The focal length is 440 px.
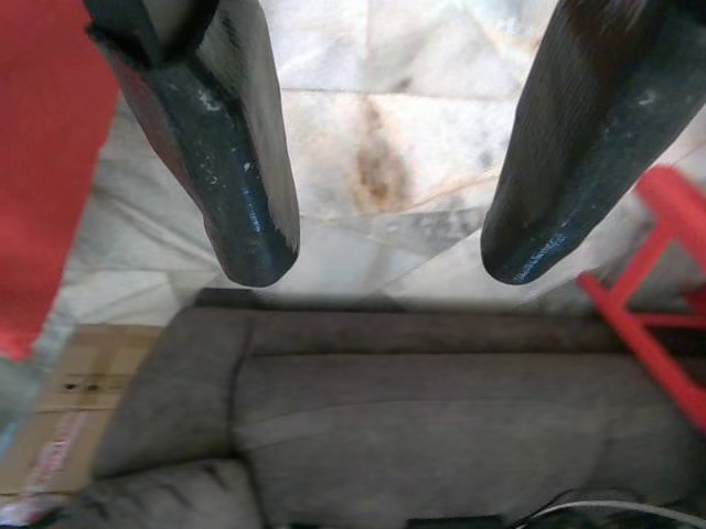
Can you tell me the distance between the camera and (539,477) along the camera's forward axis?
0.835 metres

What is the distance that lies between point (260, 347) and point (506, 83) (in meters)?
0.694

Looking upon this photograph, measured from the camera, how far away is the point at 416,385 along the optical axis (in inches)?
33.33

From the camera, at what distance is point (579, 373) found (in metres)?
0.879

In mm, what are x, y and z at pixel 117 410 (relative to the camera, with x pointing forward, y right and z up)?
(825, -455, -267)

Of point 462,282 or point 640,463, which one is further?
point 462,282

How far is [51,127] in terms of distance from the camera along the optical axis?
0.424m

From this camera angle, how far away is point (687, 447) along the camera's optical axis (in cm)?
82.9

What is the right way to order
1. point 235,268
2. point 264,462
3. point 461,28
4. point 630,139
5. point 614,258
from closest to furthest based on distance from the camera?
point 630,139, point 235,268, point 461,28, point 264,462, point 614,258

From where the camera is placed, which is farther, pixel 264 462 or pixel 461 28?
pixel 264 462

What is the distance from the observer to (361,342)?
3.077 ft

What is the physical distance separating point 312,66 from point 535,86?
730mm

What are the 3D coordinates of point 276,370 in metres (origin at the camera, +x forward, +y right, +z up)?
(0.859, -0.156, -0.198)

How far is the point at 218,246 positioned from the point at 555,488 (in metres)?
0.992

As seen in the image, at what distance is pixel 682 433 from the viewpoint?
0.826 metres

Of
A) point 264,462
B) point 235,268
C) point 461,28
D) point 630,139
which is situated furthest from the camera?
point 264,462

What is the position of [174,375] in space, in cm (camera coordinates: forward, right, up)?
(86.4, -36.0, -20.9)

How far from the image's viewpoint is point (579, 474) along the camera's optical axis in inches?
33.36

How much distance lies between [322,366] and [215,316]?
279 mm

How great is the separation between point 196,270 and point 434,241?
1.830ft

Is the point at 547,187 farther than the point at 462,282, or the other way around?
the point at 462,282

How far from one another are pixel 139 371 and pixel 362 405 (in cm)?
45.4

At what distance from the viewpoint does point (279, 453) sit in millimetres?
800
